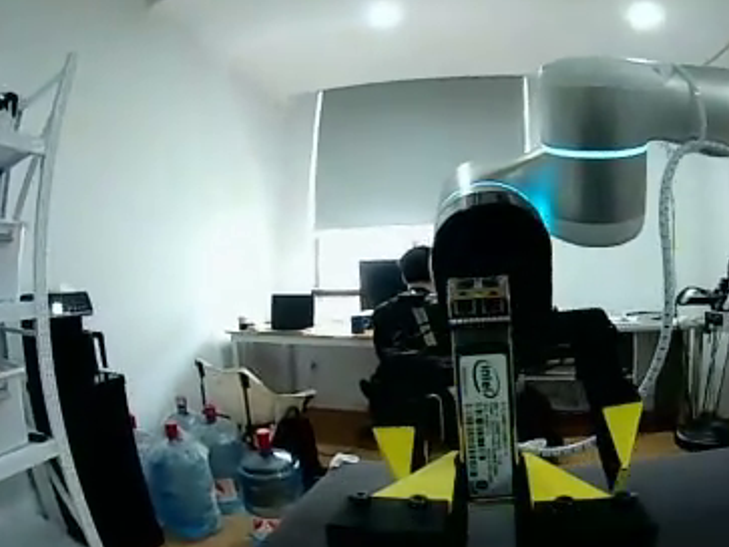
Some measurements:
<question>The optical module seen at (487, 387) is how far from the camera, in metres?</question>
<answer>It's roughly 0.103 m from the lens.</answer>
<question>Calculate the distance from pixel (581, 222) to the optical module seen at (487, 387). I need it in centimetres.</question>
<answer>Estimated: 27.9 cm.</answer>
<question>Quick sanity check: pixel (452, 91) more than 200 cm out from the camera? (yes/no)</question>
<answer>yes</answer>
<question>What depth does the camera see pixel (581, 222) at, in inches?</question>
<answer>Roughly 12.8 in from the viewpoint.</answer>
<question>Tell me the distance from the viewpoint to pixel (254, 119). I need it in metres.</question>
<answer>It's 3.057 m away.</answer>
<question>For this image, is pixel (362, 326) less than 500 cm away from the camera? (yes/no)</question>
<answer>yes</answer>
